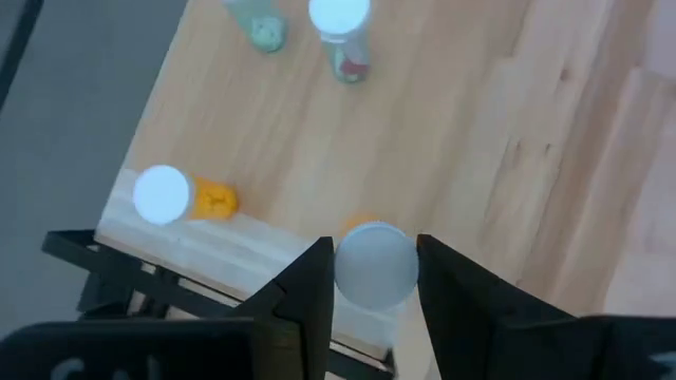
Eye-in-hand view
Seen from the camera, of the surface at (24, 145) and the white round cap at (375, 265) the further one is the surface at (24, 145).
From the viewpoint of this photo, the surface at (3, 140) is 127 cm away.
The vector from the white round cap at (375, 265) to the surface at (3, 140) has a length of 175 cm.
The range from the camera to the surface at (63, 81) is 127 cm.
